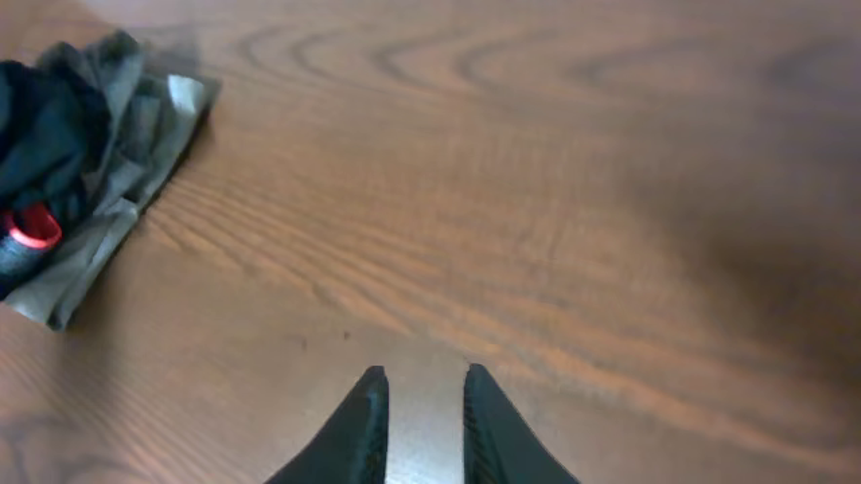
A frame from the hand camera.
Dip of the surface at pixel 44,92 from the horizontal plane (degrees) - 56 degrees
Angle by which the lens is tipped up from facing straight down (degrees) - 28 degrees
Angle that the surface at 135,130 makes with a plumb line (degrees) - 18 degrees
